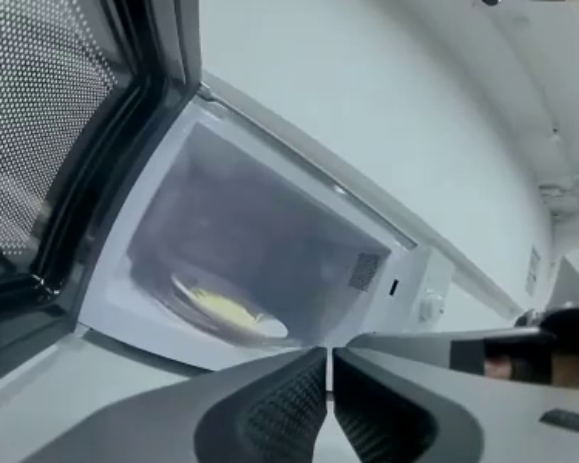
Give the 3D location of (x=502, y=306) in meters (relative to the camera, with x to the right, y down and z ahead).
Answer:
(2.157, 0.768, 1.736)

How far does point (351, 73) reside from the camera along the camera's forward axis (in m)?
1.103

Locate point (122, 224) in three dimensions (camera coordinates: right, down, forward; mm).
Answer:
(-140, -7, 178)

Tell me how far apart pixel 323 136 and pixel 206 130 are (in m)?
0.938

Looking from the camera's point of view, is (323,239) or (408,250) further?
(323,239)

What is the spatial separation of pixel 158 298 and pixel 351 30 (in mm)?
1636

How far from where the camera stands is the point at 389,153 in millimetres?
1160

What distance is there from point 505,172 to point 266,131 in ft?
8.212

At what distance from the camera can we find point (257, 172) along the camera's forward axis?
23.9 centimetres

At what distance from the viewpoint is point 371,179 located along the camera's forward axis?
3.664ft

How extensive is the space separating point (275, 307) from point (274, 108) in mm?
864

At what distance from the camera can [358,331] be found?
0.281 metres

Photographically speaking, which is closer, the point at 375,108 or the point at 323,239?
the point at 323,239

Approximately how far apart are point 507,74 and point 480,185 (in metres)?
1.127

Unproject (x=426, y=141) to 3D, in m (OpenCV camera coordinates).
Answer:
(0.846, -0.580, 1.257)

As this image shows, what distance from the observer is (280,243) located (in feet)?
1.686

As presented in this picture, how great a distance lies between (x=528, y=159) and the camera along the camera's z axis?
71.14 inches

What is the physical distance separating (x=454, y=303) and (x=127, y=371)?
1961 mm

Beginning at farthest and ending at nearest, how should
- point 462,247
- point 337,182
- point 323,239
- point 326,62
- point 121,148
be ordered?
point 462,247
point 326,62
point 323,239
point 337,182
point 121,148

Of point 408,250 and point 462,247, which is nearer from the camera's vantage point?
point 408,250

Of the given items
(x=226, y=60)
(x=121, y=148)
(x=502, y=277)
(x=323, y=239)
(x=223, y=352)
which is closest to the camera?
(x=121, y=148)

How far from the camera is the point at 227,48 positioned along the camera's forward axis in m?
0.914

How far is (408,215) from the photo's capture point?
48.88 inches
